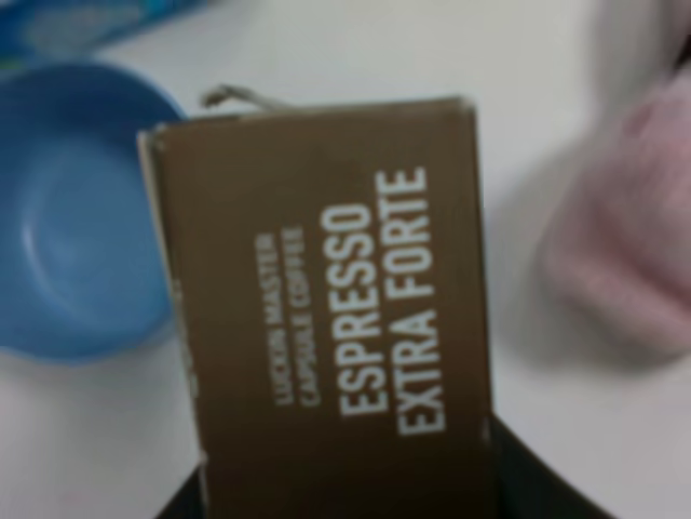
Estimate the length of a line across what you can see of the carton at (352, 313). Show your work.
Physical span ≈ 3.5 cm
Edge pixels: (178, 324), (486, 305)
Apparent span = √((486 − 178)² + (324 − 305)²) = 309 px
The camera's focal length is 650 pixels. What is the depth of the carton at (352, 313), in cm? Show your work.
Distance = focal length × physical span ÷ apparent span = 650 × 3.5 ÷ 309 = 7.4 cm
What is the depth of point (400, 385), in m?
0.08
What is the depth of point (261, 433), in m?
0.08
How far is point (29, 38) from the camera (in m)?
0.28
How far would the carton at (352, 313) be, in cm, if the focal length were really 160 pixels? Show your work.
Distance = focal length × physical span ÷ apparent span = 160 × 3.5 ÷ 309 = 1.8 cm
